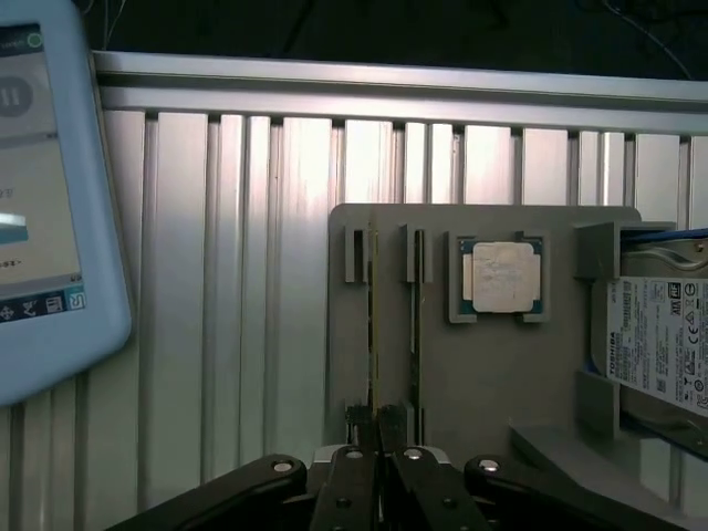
The distance from the camera to the surface at (627, 331) is 24.0 centimeters.
Of the surface at (385, 87) and the surface at (594, 470), the lower depth value goes to the surface at (594, 470).
From the camera's viewpoint, the closer of the surface at (133, 21) and the surface at (123, 481) is the surface at (123, 481).
From where the picture was taken, the surface at (197, 351) is about 27.8 centimeters away.
distance from the surface at (385, 87) to the surface at (594, 470) is roughly 25.3 centimeters
